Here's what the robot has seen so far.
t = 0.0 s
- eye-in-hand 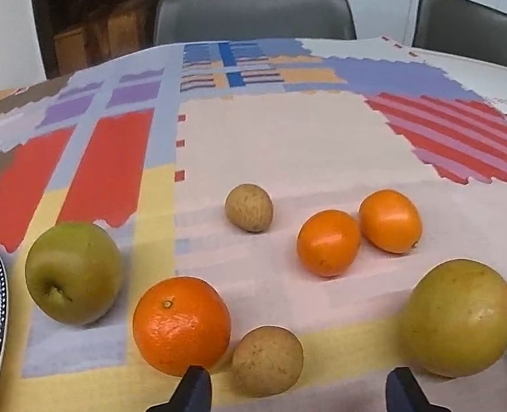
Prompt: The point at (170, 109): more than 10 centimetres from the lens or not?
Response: Yes

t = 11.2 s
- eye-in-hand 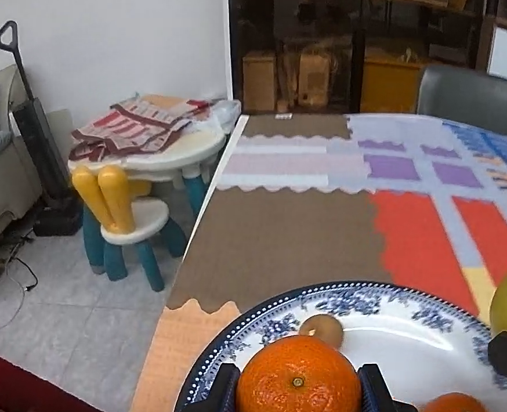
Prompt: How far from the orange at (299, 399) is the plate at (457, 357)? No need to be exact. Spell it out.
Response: Sixteen centimetres

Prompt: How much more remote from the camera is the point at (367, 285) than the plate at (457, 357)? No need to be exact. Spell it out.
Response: Five centimetres

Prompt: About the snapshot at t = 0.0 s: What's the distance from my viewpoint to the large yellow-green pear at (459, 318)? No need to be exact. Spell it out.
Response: Eleven centimetres

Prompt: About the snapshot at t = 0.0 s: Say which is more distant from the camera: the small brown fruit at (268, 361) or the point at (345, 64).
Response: The point at (345, 64)

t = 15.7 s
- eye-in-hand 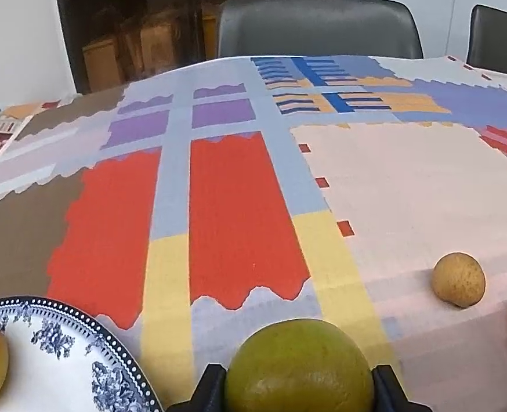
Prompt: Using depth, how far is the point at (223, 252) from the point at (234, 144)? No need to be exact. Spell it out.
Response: Twelve centimetres

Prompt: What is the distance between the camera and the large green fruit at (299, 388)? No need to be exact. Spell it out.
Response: Nine centimetres

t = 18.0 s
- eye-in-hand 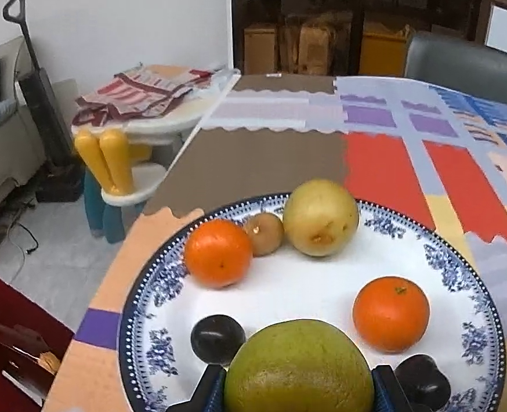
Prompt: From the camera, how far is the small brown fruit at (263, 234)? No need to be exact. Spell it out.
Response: Twenty-two centimetres

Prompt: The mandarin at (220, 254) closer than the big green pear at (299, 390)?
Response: No

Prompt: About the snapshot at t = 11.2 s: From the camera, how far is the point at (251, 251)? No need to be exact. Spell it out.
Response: Twenty-nine centimetres

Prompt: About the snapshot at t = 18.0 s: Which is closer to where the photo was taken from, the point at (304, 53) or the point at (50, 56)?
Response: The point at (304, 53)

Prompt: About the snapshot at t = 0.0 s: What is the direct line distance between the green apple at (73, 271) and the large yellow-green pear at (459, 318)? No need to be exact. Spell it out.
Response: Fifteen centimetres

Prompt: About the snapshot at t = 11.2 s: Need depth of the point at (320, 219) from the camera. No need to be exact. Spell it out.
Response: Thirty-three centimetres

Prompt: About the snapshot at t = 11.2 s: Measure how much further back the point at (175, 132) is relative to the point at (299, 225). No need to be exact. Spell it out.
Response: Eighty-eight centimetres

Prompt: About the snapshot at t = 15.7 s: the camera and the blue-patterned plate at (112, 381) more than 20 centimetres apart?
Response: No

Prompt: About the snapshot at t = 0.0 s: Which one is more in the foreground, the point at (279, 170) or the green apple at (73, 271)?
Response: The green apple at (73, 271)

